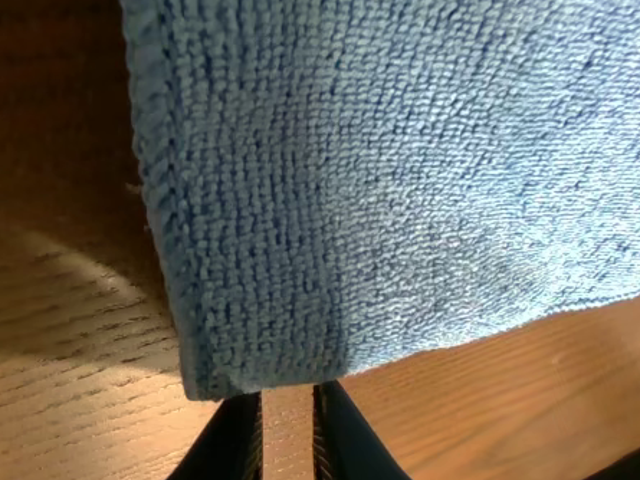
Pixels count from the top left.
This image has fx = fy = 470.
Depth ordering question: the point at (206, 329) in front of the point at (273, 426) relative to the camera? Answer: Yes
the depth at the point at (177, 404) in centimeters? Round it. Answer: 9 centimeters
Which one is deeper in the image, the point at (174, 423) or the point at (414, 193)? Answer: The point at (174, 423)
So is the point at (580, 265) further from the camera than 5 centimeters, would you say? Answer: Yes
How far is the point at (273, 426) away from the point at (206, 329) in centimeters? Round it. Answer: 6 centimeters
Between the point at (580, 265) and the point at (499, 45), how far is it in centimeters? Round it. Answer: 6 centimeters
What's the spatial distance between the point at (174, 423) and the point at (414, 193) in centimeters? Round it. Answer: 7 centimeters
